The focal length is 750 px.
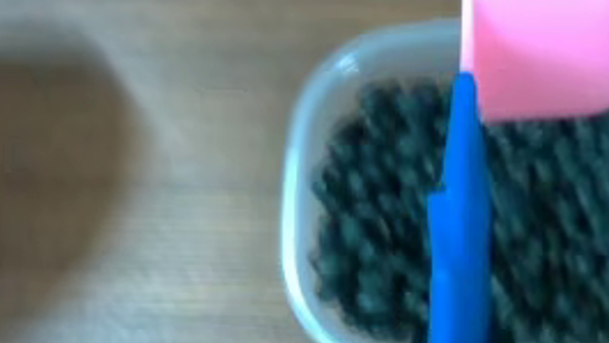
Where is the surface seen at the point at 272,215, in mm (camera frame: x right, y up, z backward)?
(-12, -18, -327)

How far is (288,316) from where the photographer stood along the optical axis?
0.315 metres

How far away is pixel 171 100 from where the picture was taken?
0.353 metres

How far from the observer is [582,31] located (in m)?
0.115

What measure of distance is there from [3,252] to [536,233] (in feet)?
0.768

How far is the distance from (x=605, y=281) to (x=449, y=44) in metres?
0.099

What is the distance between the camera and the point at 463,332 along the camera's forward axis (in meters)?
0.081

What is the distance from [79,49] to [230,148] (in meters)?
0.092

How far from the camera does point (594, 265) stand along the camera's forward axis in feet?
0.823

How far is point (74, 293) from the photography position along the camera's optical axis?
0.345 meters

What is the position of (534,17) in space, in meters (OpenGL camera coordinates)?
(0.037, 0.025, -0.116)

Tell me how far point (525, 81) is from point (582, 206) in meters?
0.155

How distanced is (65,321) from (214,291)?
66 millimetres

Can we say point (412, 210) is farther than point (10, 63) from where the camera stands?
No

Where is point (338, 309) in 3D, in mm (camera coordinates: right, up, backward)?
(12, -43, -240)

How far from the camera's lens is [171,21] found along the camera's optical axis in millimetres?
363

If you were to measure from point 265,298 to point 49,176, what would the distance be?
0.116m

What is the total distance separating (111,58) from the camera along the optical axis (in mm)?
367

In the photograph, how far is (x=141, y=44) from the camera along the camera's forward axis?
14.34 inches

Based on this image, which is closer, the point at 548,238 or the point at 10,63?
the point at 548,238
